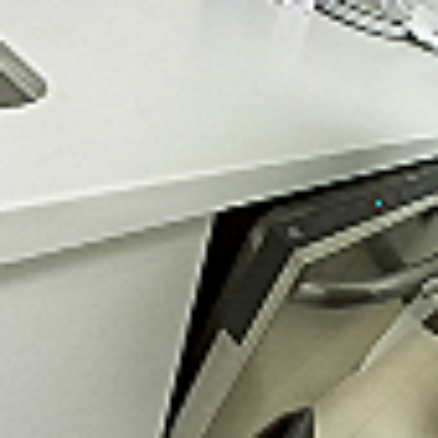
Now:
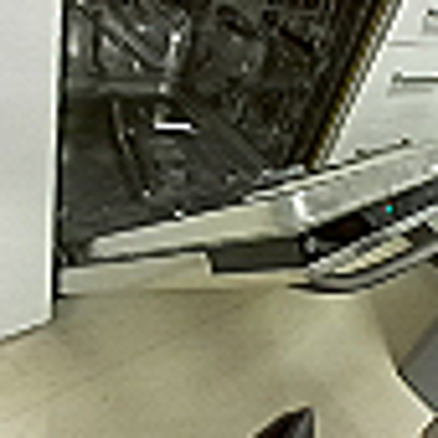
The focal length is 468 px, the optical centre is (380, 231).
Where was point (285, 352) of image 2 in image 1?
hidden
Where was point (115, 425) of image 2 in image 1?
out of view
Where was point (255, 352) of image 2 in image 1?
out of view
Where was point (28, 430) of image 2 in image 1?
out of view
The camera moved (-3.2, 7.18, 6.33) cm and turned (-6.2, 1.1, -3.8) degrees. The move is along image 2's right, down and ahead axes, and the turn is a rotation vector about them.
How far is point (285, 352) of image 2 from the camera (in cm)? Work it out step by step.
In image 1: hidden, so can't triangulate
Depth ≈ 118.3 cm
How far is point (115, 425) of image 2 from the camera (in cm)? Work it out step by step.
In image 1: out of view, so can't triangulate
Depth ≈ 89.2 cm
